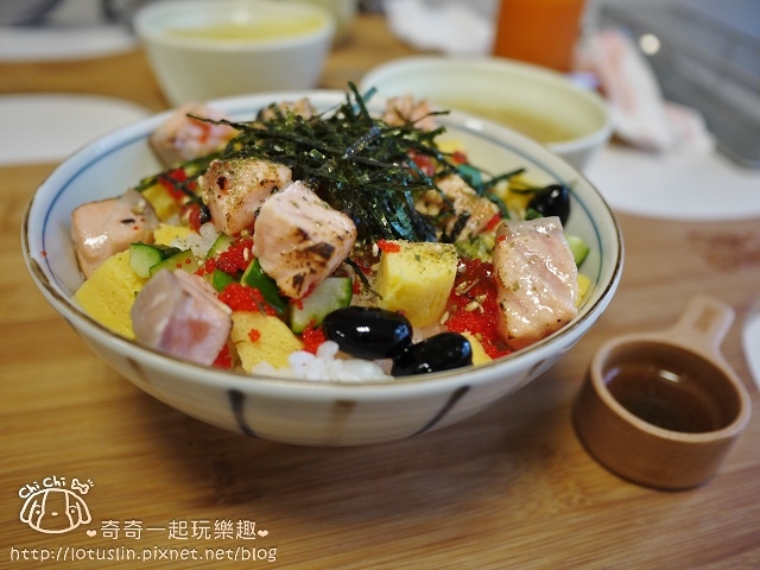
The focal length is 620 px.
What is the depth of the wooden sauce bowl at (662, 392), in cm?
23.2
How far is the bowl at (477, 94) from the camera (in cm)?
33.0
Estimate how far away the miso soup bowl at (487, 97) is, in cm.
33.0
